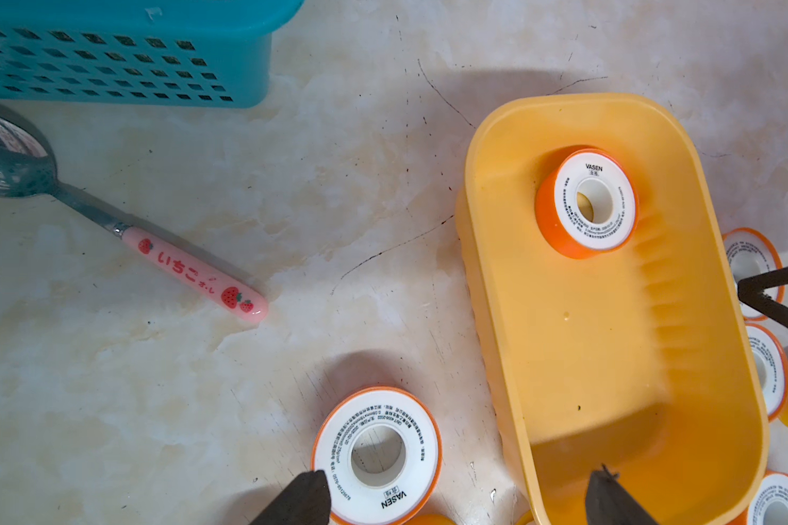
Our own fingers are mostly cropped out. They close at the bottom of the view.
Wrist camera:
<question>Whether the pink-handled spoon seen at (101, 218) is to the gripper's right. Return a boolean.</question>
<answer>false</answer>
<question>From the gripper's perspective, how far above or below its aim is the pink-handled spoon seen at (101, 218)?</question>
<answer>Just 3.7 centimetres up.</answer>
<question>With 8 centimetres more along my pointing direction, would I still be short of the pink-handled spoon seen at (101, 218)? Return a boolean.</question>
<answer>true</answer>
